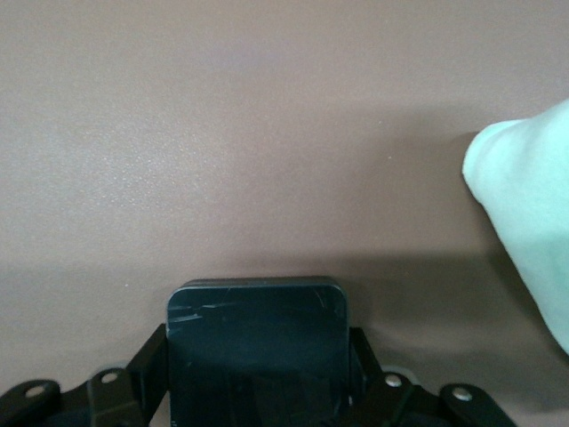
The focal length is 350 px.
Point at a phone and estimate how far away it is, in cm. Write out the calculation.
Pixel: (260, 355)
Edge pixels: (168, 355), (347, 350)
Apparent size = sqrt((347 - 168)^2 + (355 - 350)^2) = 179 px
Real size: about 7.1 cm
Depth = focal length * real size / apparent size = 350 * 7.1 / 179 = 13.9 cm
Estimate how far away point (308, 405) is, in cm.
13.6
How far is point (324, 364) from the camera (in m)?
0.136
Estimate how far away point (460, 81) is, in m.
0.154
